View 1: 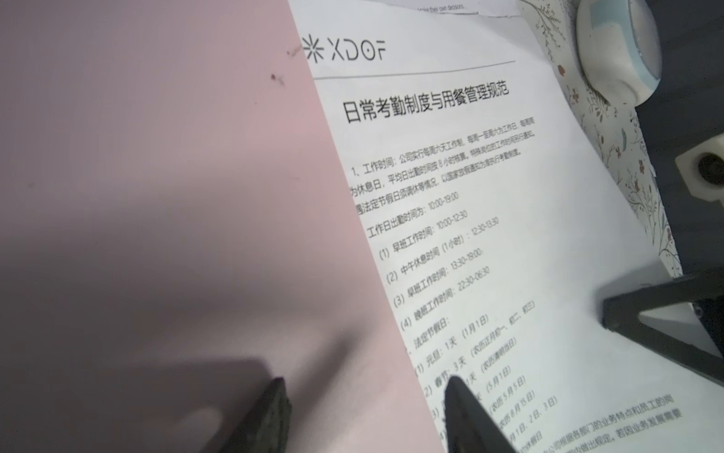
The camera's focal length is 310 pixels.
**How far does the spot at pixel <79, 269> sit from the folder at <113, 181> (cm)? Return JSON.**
{"result_cm": 2.1}

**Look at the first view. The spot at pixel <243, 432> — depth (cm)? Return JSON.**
{"result_cm": 7.4}

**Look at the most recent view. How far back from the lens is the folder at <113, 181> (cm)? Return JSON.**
{"result_cm": 7.8}

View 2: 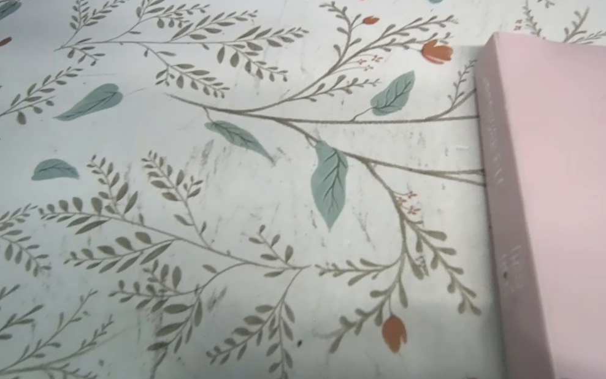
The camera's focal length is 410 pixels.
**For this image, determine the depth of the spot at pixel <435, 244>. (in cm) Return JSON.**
{"result_cm": 14.8}

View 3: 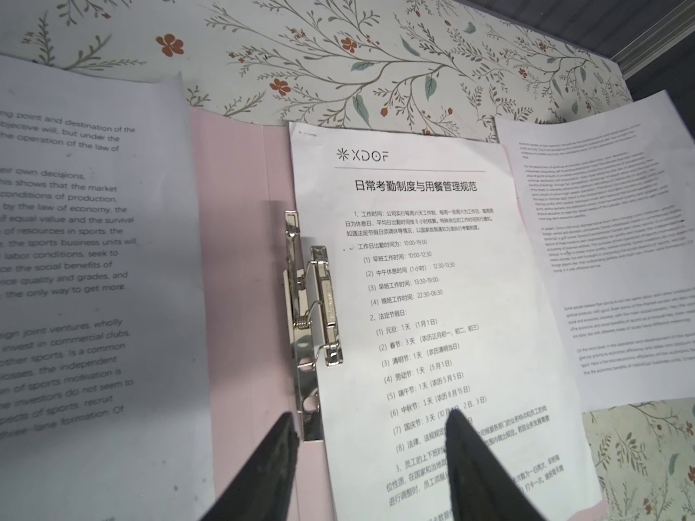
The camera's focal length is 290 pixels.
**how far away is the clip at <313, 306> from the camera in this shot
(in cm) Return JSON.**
{"result_cm": 19.0}

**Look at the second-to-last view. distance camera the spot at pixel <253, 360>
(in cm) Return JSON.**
{"result_cm": 13.9}

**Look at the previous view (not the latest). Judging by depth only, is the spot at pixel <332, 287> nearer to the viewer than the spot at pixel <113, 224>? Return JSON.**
{"result": true}

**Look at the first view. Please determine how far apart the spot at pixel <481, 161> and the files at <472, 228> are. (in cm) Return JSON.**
{"result_cm": 3.7}

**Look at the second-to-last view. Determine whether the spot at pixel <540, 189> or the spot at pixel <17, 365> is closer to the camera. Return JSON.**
{"result": "spot at pixel <540, 189>"}

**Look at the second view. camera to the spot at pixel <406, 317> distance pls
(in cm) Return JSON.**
{"result_cm": 13.7}

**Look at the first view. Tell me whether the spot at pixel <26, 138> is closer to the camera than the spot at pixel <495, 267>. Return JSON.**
{"result": true}

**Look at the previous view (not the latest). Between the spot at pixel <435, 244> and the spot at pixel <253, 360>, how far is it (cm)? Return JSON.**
{"result_cm": 7.3}

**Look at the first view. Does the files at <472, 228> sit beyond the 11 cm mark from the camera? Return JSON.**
{"result": true}

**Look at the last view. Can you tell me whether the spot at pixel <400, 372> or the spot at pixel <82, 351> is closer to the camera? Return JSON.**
{"result": "spot at pixel <82, 351>"}

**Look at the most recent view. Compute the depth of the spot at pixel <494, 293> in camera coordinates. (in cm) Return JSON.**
{"result_cm": 25.0}

